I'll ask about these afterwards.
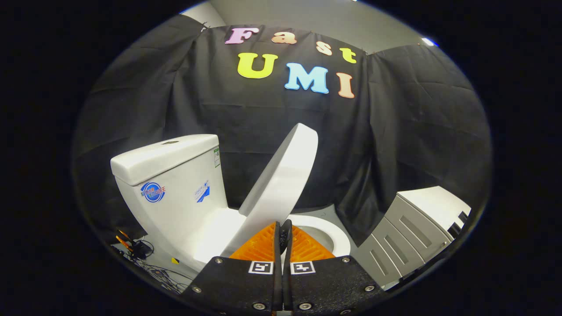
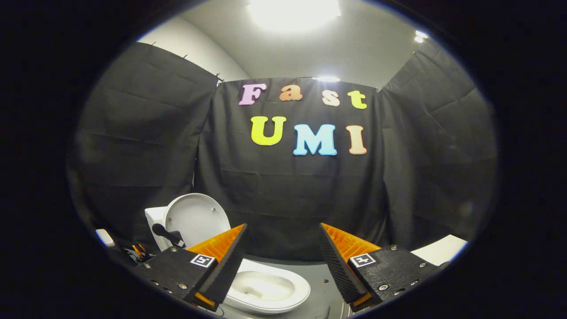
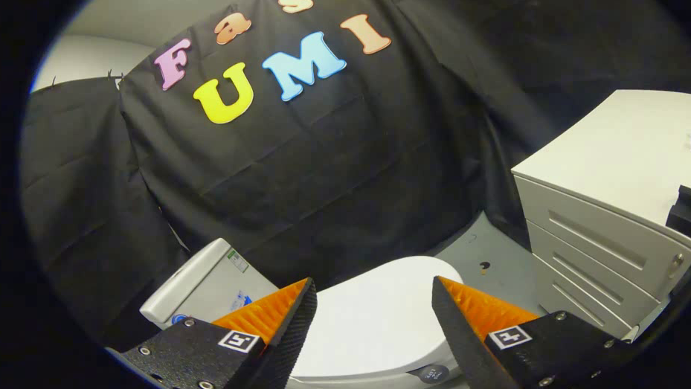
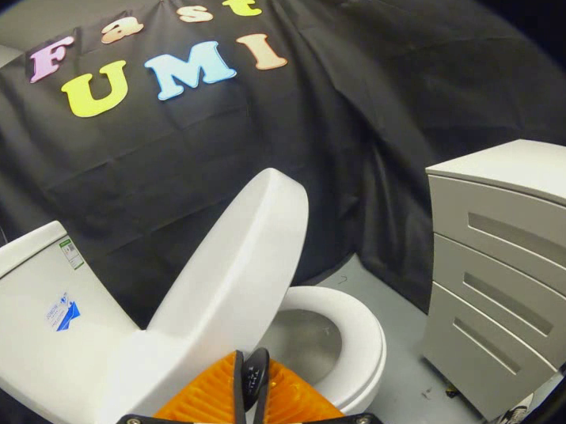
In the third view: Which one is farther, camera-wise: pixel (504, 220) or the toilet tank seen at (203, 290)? Comparing the toilet tank seen at (203, 290) and pixel (504, 220), the more distant object is pixel (504, 220).
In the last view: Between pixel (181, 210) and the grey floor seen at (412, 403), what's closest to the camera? Measured from the camera, the closer of pixel (181, 210) and the grey floor seen at (412, 403) is the grey floor seen at (412, 403).
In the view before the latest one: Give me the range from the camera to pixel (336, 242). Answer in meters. Measured from the camera, pixel (336, 242) is 1.145 m away.
